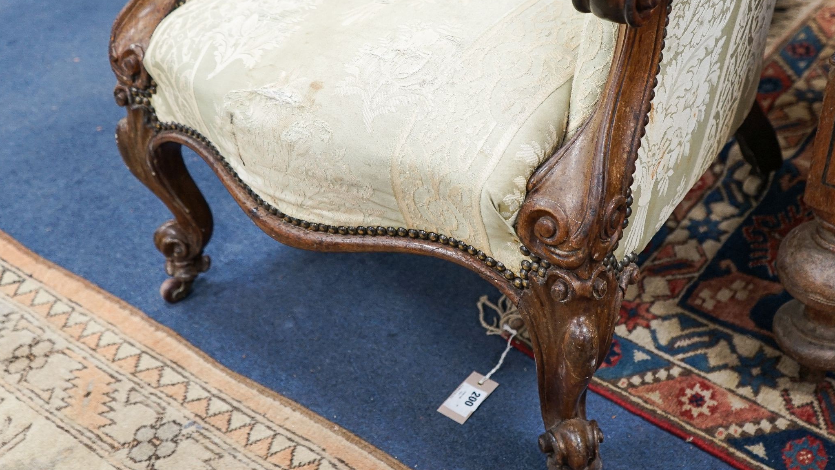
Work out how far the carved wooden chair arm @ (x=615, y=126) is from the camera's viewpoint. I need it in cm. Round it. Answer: 105
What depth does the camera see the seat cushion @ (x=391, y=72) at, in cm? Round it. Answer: 117
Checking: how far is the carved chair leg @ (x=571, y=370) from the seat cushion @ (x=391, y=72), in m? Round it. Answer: 0.36
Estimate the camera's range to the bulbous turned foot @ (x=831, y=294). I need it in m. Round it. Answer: 1.22
